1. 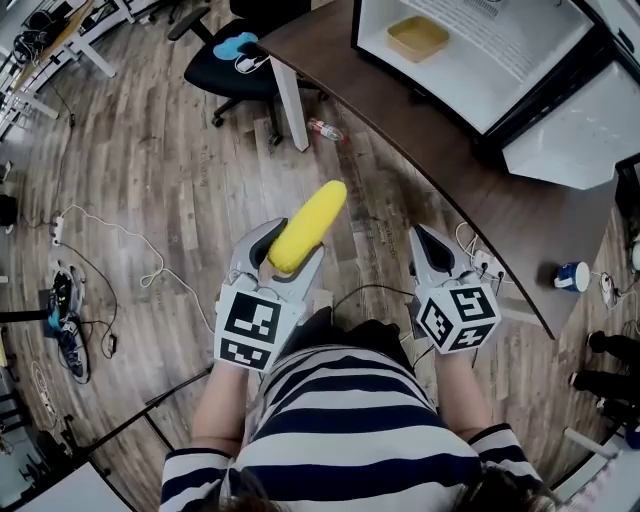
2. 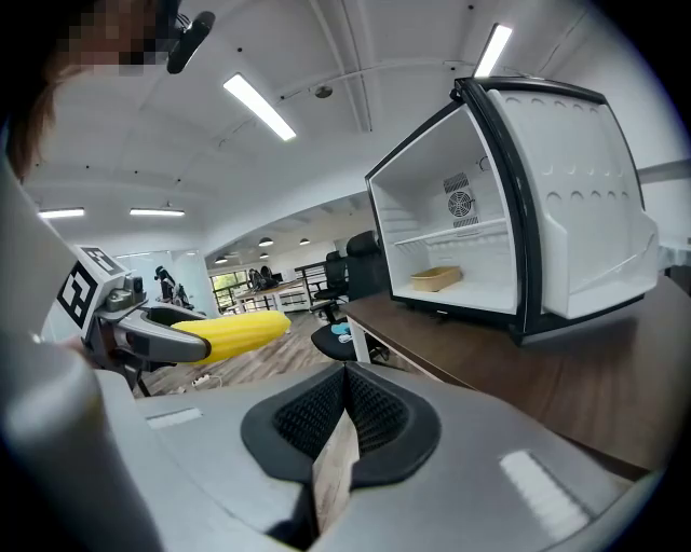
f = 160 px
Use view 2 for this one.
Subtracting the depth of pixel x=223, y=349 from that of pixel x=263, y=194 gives three thousand one hundred fifty-four millimetres.
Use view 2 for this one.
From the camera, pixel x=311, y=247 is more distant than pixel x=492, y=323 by three thousand nine hundred sixty-eight millimetres.
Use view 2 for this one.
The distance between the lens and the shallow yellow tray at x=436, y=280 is four hundred sixty-seven millimetres.
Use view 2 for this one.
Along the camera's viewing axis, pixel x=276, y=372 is one thousand six hundred nine millimetres out.
